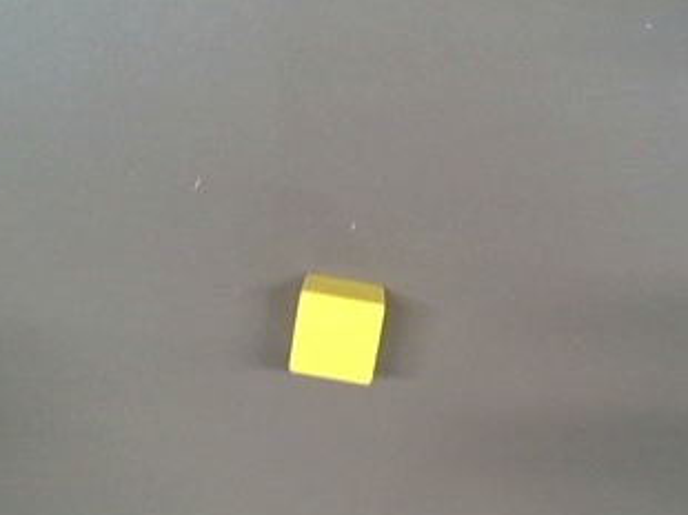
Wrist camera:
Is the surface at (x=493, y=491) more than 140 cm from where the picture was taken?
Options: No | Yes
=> No
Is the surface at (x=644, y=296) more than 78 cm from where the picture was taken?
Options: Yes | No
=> No
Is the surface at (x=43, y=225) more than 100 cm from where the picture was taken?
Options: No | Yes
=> No
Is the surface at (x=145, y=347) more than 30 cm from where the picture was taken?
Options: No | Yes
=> Yes
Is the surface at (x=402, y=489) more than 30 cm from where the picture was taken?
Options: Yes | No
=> Yes
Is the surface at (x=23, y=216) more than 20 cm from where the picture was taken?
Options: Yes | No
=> Yes
